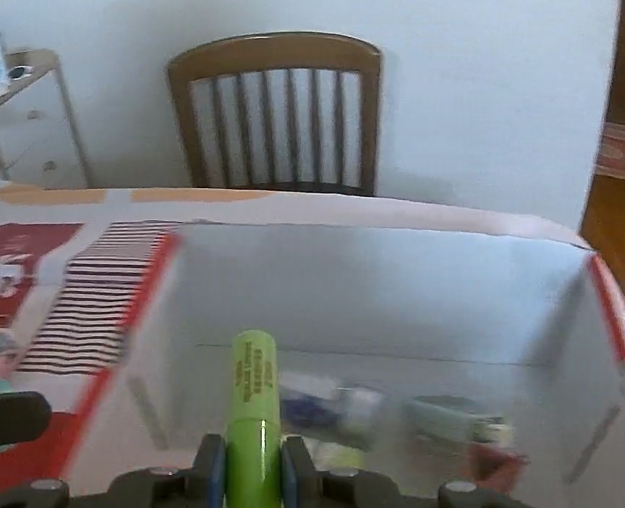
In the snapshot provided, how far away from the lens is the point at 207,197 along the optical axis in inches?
22.90

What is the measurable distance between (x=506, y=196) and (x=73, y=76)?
3.574 feet

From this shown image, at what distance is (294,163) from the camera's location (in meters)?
1.251

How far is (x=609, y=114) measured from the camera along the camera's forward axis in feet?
8.082

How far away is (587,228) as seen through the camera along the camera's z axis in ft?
6.145

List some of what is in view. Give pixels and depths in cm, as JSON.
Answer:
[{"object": "bright green tube", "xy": [254, 444], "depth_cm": 13.0}]

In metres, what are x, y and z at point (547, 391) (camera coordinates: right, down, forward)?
(0.170, 0.093, 0.350)

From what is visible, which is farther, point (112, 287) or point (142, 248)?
point (142, 248)

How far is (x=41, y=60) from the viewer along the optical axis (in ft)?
3.646

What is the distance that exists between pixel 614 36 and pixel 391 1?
495mm

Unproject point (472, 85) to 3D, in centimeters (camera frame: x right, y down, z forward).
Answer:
(35.2, -37.2, 110.4)

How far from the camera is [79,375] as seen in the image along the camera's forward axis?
372 millimetres

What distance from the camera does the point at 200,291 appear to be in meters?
0.368

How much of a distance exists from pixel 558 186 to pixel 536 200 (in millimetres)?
67

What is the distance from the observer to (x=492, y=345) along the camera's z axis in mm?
365

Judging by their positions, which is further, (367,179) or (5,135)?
(367,179)

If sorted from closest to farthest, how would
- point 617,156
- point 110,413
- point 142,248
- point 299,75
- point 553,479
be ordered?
point 110,413 → point 553,479 → point 142,248 → point 299,75 → point 617,156

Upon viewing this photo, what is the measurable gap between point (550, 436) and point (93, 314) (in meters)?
0.373
